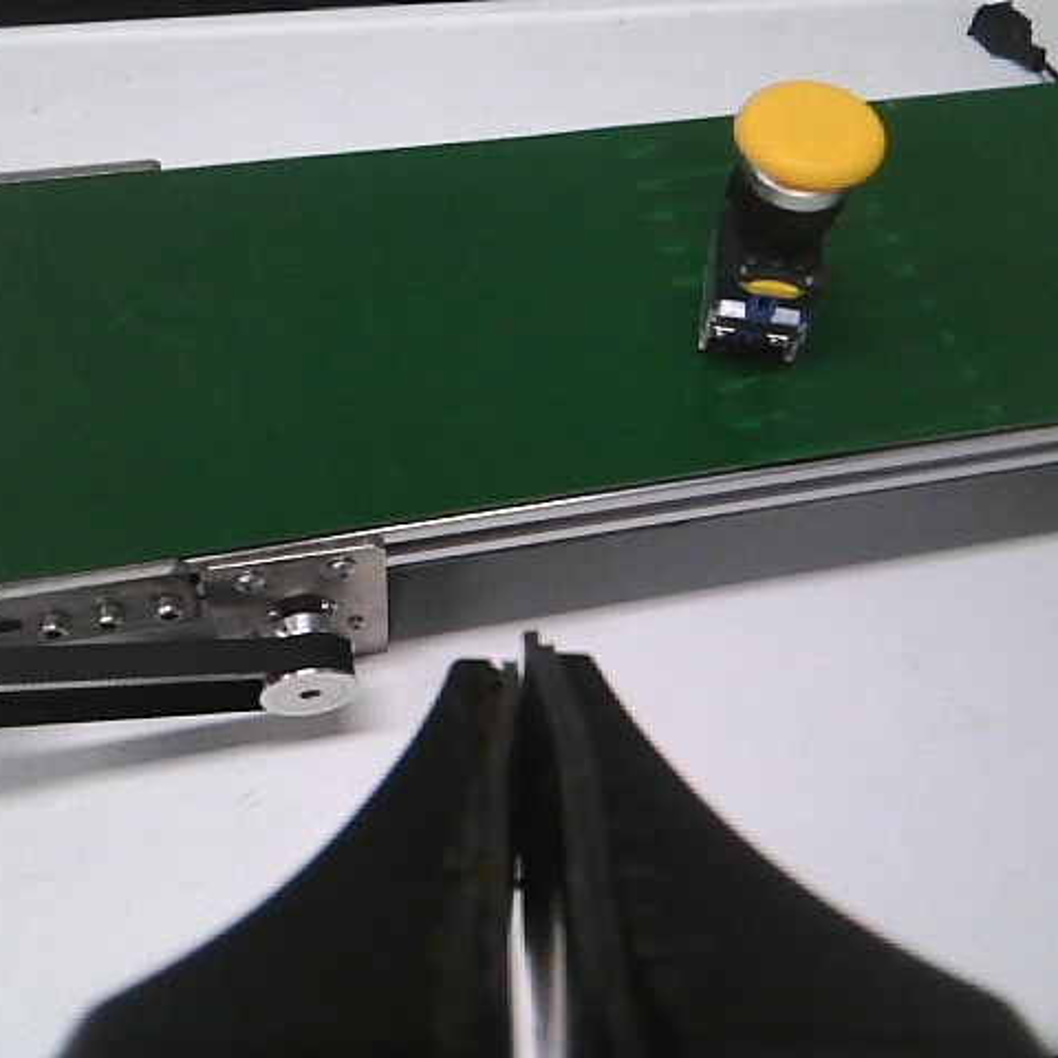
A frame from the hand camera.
Explaining to a person looking back at the camera: is the yellow button near x=814, y=137 on their right or left relative to the green conveyor belt near x=192, y=362?
left
If the yellow button near x=814, y=137 got shoved away from the green conveyor belt near x=192, y=362, would it move to the right from the camera's view?
yes
With y growing downward, would a filter keeping objects whose y is smaller than the y of the green conveyor belt near x=192, y=362 keep the yellow button near x=814, y=137?
yes
